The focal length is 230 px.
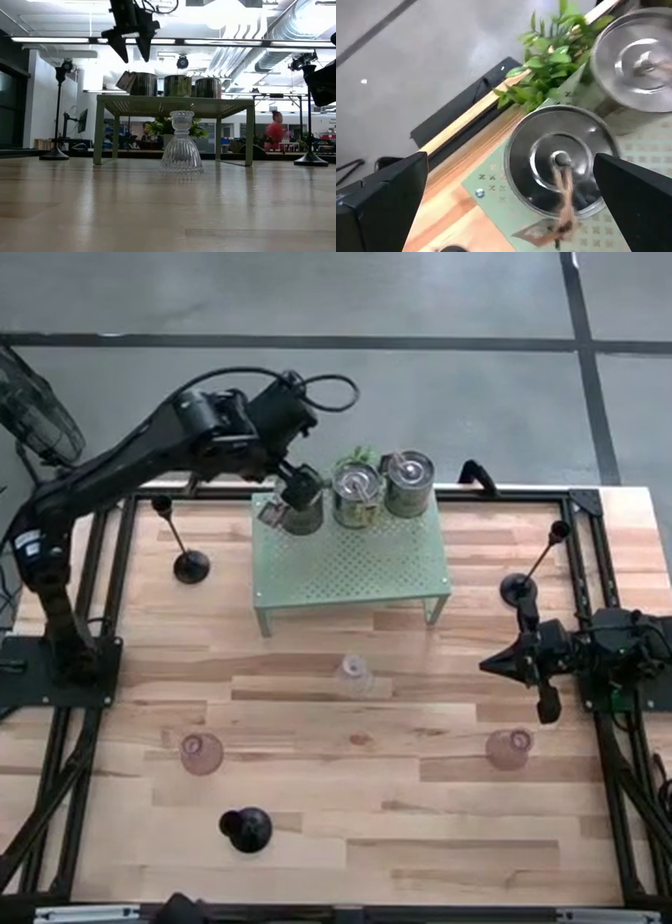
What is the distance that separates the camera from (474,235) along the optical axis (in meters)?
0.367

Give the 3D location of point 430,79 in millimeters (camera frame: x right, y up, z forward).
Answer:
(-440, 279, 1340)

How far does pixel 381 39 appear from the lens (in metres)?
1.445

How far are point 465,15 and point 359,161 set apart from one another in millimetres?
1091

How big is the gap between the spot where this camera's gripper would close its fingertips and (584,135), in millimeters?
67

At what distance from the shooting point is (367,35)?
1466 mm

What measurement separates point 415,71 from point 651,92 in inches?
55.43

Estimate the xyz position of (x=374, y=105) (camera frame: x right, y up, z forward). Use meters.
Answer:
(-0.805, 0.128, 1.354)

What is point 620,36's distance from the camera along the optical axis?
0.525 feet

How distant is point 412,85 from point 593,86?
1352mm

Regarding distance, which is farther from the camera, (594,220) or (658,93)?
(594,220)

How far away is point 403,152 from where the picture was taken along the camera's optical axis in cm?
126.7

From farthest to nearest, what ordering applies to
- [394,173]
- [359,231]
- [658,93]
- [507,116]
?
1. [507,116]
2. [658,93]
3. [394,173]
4. [359,231]

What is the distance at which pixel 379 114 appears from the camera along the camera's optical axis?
1.337m

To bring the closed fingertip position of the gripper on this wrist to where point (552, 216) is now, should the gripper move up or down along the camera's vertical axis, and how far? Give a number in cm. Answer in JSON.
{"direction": "down", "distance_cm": 3.6}

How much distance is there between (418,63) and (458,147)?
1.166 meters

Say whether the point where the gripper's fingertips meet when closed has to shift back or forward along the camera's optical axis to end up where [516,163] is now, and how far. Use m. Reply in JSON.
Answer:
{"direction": "forward", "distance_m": 0.043}

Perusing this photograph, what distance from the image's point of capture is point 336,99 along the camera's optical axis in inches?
54.91

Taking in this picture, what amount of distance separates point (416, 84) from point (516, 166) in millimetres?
1341

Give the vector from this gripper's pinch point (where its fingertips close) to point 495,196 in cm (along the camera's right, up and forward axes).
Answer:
(-1.2, -5.2, 12.3)

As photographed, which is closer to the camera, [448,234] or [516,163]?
[516,163]

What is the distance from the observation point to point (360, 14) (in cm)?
150.3

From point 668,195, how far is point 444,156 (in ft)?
1.145

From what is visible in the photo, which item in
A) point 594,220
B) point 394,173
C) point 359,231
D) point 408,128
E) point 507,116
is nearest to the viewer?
point 359,231

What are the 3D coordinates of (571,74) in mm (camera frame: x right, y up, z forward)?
(77, 60, 270)

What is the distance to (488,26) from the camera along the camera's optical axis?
136.2 cm

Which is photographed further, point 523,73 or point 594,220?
point 523,73
